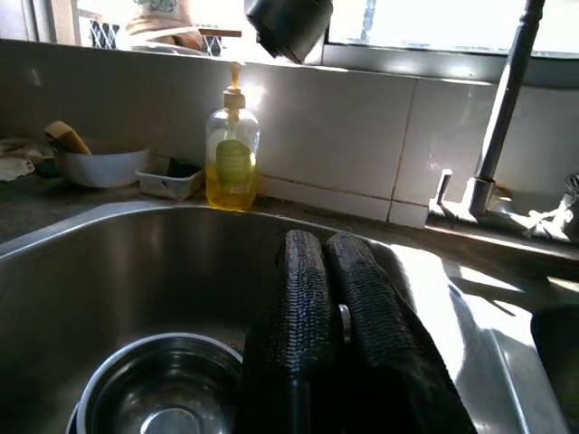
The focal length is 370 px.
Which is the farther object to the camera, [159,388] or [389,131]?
[389,131]

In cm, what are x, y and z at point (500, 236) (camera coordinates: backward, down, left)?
(-34.6, 2.3, -19.9)

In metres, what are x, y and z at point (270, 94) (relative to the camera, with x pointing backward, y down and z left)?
(-0.493, -0.158, 0.026)

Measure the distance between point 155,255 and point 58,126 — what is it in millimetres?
228

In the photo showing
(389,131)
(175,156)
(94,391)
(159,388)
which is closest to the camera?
(94,391)

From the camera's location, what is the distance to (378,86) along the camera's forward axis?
1.469 ft

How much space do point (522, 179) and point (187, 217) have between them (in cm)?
41.5

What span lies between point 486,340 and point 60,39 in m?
0.878

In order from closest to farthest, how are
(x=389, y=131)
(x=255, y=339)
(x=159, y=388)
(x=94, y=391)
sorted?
(x=255, y=339), (x=94, y=391), (x=159, y=388), (x=389, y=131)

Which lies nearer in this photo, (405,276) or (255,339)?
(255,339)

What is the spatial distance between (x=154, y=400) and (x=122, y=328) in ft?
0.389

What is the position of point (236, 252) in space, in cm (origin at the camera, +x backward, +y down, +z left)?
(-50.1, 5.5, 7.2)

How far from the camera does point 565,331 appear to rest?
34.5cm

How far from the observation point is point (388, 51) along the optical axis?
0.485 m

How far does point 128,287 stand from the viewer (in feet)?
1.487

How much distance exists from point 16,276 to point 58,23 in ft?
1.989

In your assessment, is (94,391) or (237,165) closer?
(94,391)

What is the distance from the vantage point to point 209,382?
38.9 cm

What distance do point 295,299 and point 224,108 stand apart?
1.431 feet

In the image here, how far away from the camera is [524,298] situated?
1.160 feet

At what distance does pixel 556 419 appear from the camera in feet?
0.741

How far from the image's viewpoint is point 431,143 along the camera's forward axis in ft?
1.466

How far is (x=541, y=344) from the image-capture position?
1.062 feet
